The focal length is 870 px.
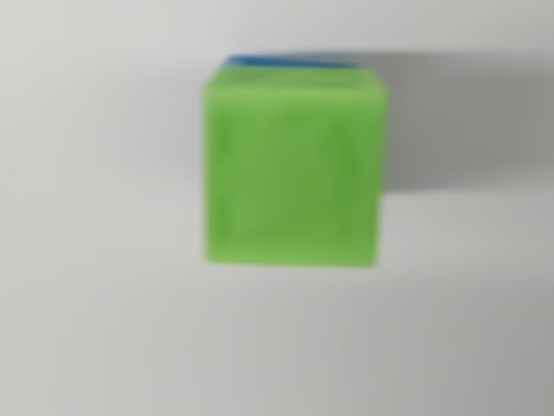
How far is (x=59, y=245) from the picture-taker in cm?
37.4

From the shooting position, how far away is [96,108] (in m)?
0.358

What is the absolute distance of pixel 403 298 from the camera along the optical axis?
37.7cm

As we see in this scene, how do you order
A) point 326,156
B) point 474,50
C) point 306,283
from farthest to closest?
point 306,283 > point 474,50 > point 326,156

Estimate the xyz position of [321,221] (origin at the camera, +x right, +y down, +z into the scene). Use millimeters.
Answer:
(13, 4, 260)

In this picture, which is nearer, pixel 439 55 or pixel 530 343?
pixel 439 55

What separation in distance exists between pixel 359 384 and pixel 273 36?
0.158m

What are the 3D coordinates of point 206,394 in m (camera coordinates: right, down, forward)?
(-0.032, 0.084, 0.391)

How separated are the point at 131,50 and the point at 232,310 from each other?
0.119 m

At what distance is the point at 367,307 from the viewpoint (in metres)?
0.378

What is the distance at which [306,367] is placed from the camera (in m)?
0.387

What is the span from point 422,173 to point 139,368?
152 millimetres

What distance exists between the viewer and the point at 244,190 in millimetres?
258

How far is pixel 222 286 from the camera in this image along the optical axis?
1.238 ft

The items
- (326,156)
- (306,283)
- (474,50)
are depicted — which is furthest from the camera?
(306,283)

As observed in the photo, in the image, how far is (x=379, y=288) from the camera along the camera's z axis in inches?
14.79

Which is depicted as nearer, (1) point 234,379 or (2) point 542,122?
(2) point 542,122

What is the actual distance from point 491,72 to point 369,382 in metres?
0.146

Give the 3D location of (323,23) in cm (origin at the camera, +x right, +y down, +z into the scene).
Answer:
(1.8, -7.4, 34.6)

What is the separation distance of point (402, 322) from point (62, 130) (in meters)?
0.166

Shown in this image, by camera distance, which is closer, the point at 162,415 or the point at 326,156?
the point at 326,156

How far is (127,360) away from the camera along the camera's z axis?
388 mm

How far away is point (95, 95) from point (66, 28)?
28 mm
